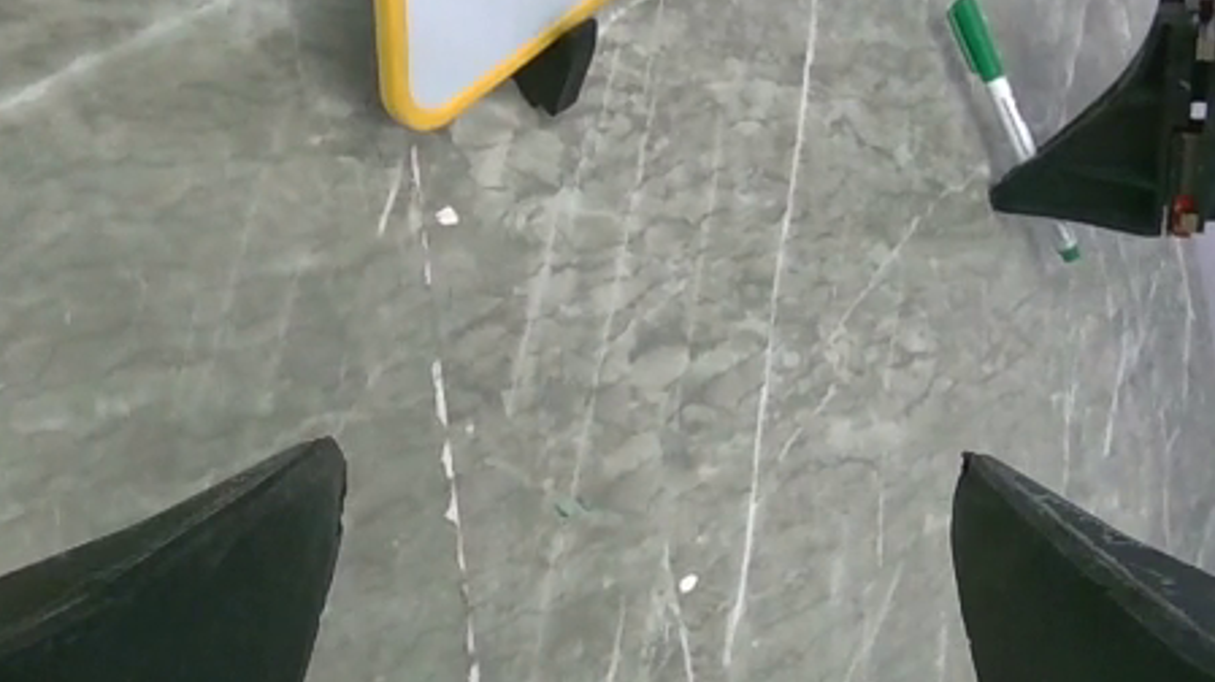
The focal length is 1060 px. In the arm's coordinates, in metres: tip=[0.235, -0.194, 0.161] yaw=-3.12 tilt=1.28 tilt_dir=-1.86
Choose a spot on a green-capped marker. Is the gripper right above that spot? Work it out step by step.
Green-capped marker: pixel (970, 23)
Going straight down, the gripper lands at: (222, 532)
Error right in the picture ~ 0.317 m
Error up in the picture ~ 0.267 m
Picture right, in the arm's axes = (cos(yaw), sin(yaw)) = (cos(-3.12), sin(-3.12)) = (-1.000, -0.022)
Picture up, in the arm's axes = (-sin(yaw), cos(yaw)) = (0.022, -1.000)
Move = error right * picture right + error up * picture up = 0.317 * (-1.000, -0.022) + 0.267 * (0.022, -1.000) = (-0.311, -0.274) m
Target = tip + move = (0.235, -0.194) + (-0.311, -0.274) = (-0.076, -0.468) m
Length of the move = sqrt((-0.311)**2 + (-0.274)**2) = 0.414 m
Lined up (within 0.02 m)? 0.414 >= 0.02, so no
